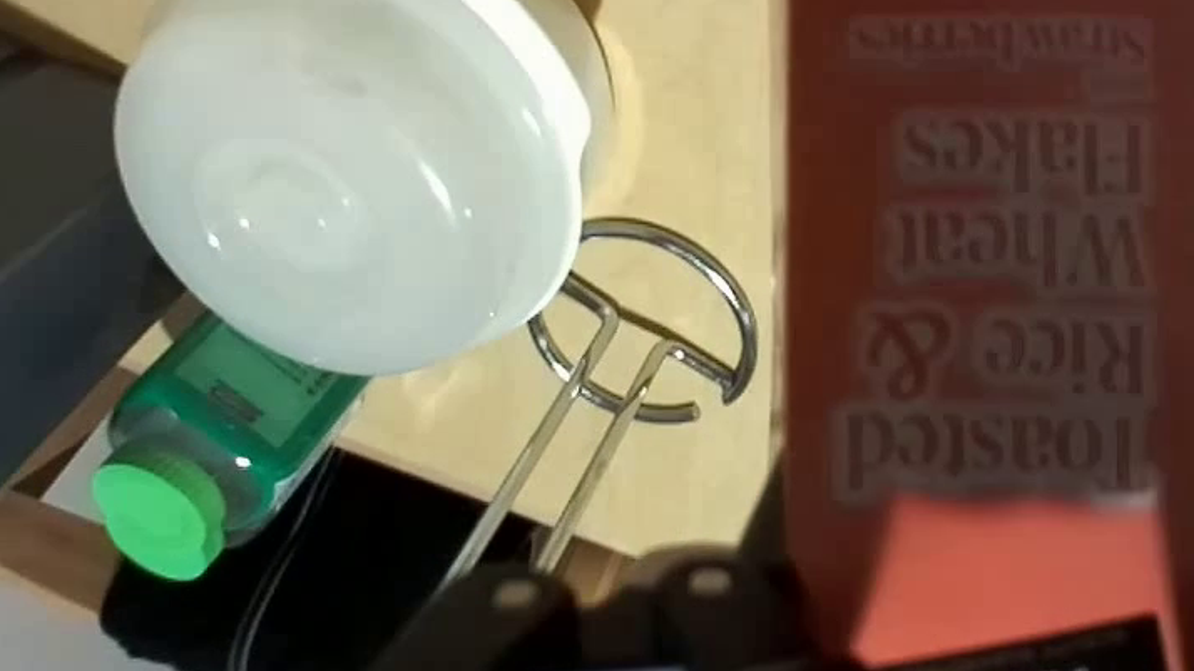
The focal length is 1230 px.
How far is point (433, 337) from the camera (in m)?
0.54
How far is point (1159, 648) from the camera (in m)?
0.13
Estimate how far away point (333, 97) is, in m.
0.47
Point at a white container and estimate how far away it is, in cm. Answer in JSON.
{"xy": [362, 117], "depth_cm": 47.5}
